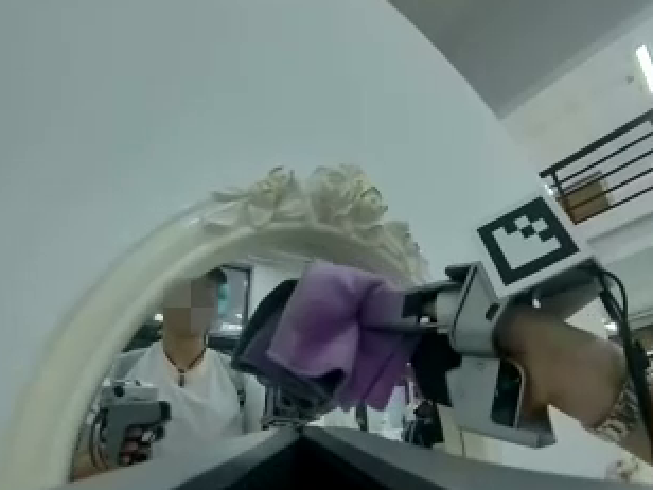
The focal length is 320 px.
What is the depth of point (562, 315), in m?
0.18
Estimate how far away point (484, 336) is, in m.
0.18
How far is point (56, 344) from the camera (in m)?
0.19
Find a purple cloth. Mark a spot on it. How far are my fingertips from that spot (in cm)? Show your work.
Where the fingertips would meet: at (309, 422), depth ≈ 11.0 cm
Purple cloth: at (336, 312), depth ≈ 29.2 cm
Forward = object depth − fingertip depth = 29.2 − 11.0 = 18.2 cm
Right of the fingertips ≈ 3.7 cm
Down from the fingertips ≈ -1.8 cm
Distance = √(forward² + right² + down²) = √(18.2² + 3.7² + (-1.8)²) = 18.7 cm
